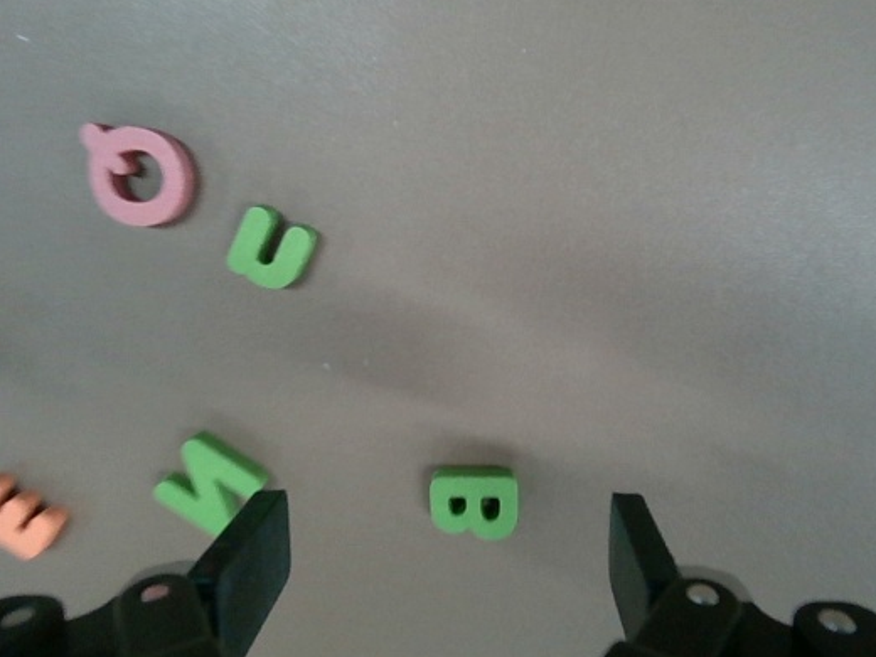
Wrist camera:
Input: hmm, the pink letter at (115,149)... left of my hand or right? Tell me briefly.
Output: From what I can see, left.
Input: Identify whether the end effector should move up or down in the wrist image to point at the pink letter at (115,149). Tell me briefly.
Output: Up, as the camera sees it.
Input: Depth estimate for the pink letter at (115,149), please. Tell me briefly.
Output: Roughly 212 millimetres.
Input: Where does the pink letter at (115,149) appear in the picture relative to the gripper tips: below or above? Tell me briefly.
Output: In the picture, the pink letter at (115,149) is above the gripper tips.
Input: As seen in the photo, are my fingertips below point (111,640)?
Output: No.
